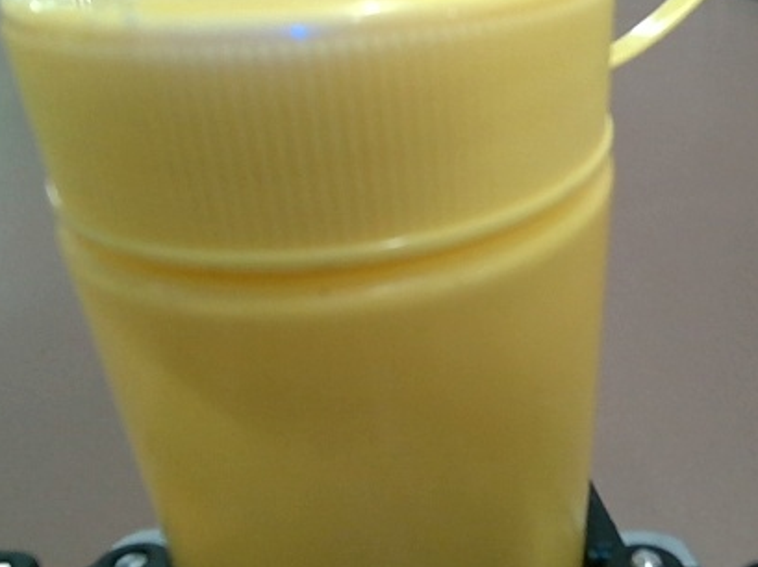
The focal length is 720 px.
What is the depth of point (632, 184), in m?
0.374
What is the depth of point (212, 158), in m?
0.066
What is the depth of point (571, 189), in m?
0.080
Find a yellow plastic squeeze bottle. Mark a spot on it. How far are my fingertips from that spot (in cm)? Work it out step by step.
Where the fingertips would meet: pixel (426, 490), depth ≈ 16.4 cm
Yellow plastic squeeze bottle: pixel (317, 110), depth ≈ 6.5 cm
Forward = object depth - fingertip depth = 6.5 - 16.4 = -9.9 cm
Right of the fingertips ≈ -0.3 cm
Down from the fingertips ≈ -7.0 cm
Distance = √(forward² + right² + down²) = √((-9.9)² + (-0.3)² + (-7.0)²) = 12.1 cm
